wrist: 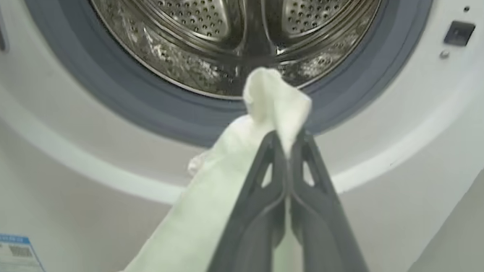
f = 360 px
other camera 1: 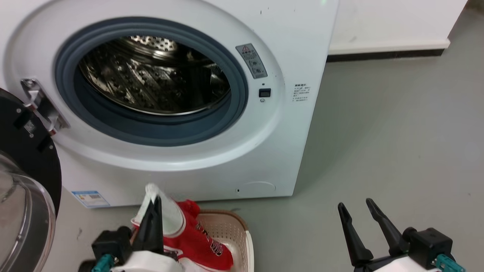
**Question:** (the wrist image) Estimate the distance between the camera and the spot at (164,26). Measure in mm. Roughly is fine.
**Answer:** 714

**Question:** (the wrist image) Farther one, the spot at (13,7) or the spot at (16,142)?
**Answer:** spot at (16,142)

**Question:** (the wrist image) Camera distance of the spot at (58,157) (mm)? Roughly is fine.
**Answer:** 399

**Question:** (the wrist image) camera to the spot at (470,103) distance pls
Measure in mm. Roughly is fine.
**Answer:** 317

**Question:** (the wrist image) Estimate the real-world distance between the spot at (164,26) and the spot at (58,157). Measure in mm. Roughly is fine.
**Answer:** 395

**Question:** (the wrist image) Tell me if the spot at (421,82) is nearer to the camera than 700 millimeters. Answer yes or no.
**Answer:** Yes.

